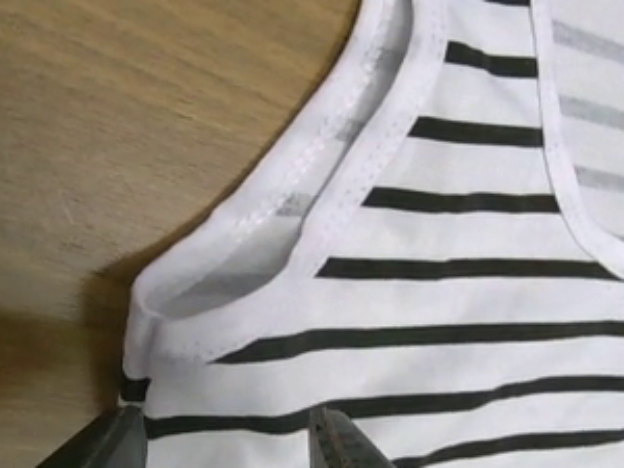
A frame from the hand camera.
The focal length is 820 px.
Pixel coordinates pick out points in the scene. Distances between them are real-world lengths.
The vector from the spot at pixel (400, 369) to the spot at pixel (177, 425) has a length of 0.066 m.
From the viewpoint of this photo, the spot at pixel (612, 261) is 0.264 m away.
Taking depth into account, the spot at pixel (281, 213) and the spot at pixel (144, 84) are 0.043 m apart.
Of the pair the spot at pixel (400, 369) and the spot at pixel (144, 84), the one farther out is the spot at pixel (400, 369).
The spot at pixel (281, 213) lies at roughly 0.187 m from the camera.
